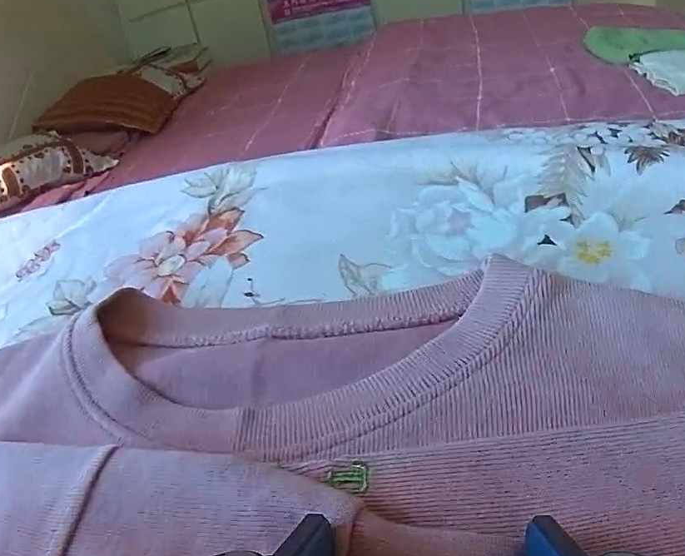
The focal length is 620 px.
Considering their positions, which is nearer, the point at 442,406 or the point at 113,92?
the point at 442,406

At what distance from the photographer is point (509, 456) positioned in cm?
17.3

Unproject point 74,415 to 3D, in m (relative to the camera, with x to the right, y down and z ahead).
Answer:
(-0.111, 0.052, 0.234)

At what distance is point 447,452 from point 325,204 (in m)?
0.180

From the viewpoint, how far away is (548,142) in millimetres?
335

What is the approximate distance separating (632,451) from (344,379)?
101mm

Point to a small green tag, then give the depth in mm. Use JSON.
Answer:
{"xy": [349, 475], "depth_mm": 181}

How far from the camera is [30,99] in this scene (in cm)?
170.7

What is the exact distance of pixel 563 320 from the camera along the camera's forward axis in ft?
0.696

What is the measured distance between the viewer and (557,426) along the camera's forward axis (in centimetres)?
17.8

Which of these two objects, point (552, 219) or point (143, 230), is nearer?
point (552, 219)

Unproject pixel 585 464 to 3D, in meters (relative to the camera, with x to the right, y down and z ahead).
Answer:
(0.070, 0.053, 0.164)

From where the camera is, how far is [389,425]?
0.196m

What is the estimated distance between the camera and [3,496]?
20.8cm

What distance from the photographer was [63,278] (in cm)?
34.9

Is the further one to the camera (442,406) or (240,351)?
(240,351)

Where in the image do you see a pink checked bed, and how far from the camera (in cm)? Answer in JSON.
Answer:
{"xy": [473, 63], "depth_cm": 129.2}

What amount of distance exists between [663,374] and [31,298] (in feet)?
1.093

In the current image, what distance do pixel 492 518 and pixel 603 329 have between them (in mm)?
84

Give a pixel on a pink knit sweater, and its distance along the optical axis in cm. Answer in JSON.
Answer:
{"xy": [598, 454], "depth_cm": 16.5}
